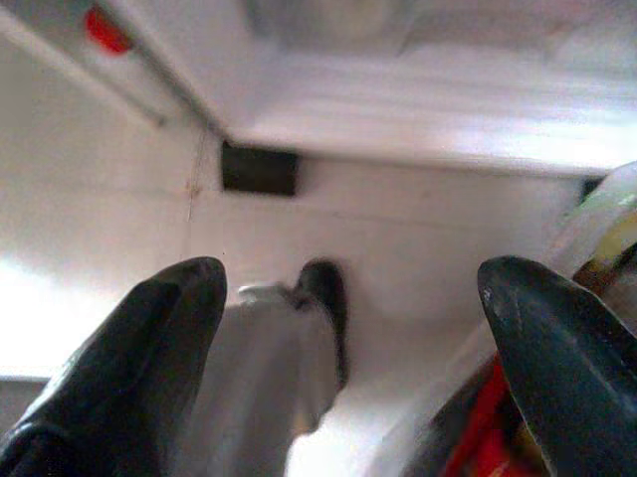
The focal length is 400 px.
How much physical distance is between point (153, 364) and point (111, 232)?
575 mm

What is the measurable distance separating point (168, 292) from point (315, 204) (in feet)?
1.590

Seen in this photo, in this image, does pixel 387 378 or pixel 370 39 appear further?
pixel 387 378

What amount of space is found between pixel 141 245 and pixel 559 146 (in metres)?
0.546

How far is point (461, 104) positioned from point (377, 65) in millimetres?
99

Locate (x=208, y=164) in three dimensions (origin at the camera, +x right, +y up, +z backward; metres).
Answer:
(-0.150, 0.098, -0.558)

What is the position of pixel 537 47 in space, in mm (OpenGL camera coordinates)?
(234, 198, -421)

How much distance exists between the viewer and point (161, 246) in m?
0.569

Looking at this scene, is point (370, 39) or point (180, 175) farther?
point (180, 175)

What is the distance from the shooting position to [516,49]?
1.386 ft

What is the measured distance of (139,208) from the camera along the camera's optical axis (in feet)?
1.868

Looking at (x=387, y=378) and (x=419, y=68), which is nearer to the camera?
(x=419, y=68)

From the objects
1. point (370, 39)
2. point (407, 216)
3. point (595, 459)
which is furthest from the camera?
point (407, 216)

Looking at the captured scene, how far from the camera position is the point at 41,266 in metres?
0.578

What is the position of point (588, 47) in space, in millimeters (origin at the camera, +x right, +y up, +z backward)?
(284, 196, -416)

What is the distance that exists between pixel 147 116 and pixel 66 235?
0.682 feet

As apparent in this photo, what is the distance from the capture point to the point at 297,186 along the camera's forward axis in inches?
21.76

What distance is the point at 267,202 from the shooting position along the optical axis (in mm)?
557

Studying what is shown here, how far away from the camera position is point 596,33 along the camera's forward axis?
40.8cm

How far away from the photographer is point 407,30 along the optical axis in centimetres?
42.1

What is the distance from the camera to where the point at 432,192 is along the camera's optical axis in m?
0.540

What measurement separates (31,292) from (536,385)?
26.66 inches

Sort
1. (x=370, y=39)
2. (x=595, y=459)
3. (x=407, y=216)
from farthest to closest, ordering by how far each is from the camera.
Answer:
1. (x=407, y=216)
2. (x=370, y=39)
3. (x=595, y=459)
